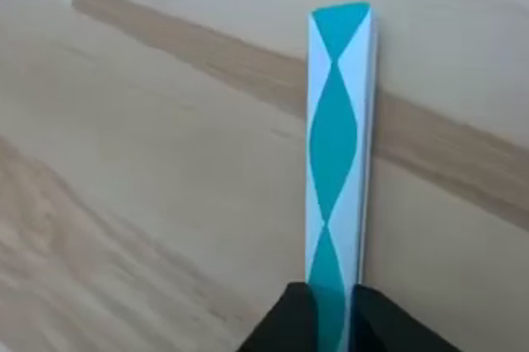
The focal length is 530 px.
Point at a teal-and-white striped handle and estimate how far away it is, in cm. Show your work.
Location: (341, 28)
Opposite edges: (306, 253), (361, 254)
Size in pixels = sqrt((361 - 306)**2 + (254 - 253)**2) = 55 px
Real size ~ 1.1 cm
Depth = focal length * real size / size in pixels = 530 * 1.1 / 55 = 10.6 cm
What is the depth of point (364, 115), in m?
0.11
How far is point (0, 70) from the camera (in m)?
0.15
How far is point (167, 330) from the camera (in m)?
0.12
